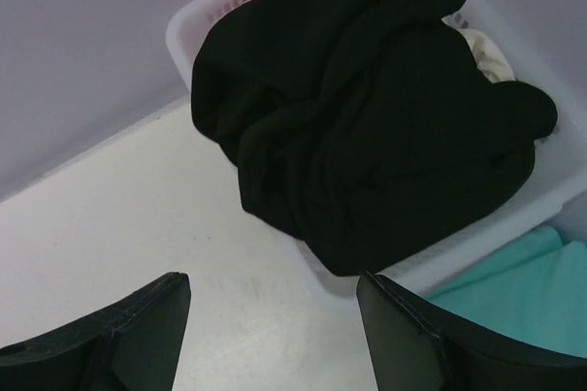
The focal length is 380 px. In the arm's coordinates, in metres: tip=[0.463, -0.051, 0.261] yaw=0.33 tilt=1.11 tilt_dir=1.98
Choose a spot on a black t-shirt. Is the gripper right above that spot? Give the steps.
Black t-shirt: at (354, 142)
Spot straight below the gripper: (310, 303)
Offset right in the image ≈ 0.043 m
Offset up in the image ≈ 0.113 m
Image right, in the arm's axes = (cos(yaw), sin(yaw)) = (cos(0.33), sin(0.33)) = (0.946, 0.324)
Image up, in the arm's axes = (-sin(yaw), cos(yaw)) = (-0.324, 0.946)
Move = offset right · image right + offset up · image up = 0.043 · (0.946, 0.324) + 0.113 · (-0.324, 0.946) = (0.004, 0.121) m
Target = tip + move = (0.463, -0.051) + (0.004, 0.121) = (0.467, 0.070) m
Length of the move = √(0.004² + 0.121²) = 0.121 m
Lined up (within 0.02 m)? 0.121 ≥ 0.02, so no
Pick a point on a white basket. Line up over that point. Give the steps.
White basket: at (184, 35)
Spot straight below the gripper: (310, 303)
Offset right in the image ≈ -0.115 m
Offset up in the image ≈ 0.259 m
Image right, in the arm's axes = (cos(yaw), sin(yaw)) = (cos(0.33), sin(0.33)) = (0.946, 0.324)
Image up, in the arm's axes = (-sin(yaw), cos(yaw)) = (-0.324, 0.946)
Move = offset right · image right + offset up · image up = -0.115 · (0.946, 0.324) + 0.259 · (-0.324, 0.946) = (-0.193, 0.208) m
Target = tip + move = (0.463, -0.051) + (-0.193, 0.208) = (0.270, 0.157) m
Length of the move = √((-0.193)² + 0.208²) = 0.284 m
Lined up before moving (within 0.02 m)? 0.284 ≥ 0.02, so no
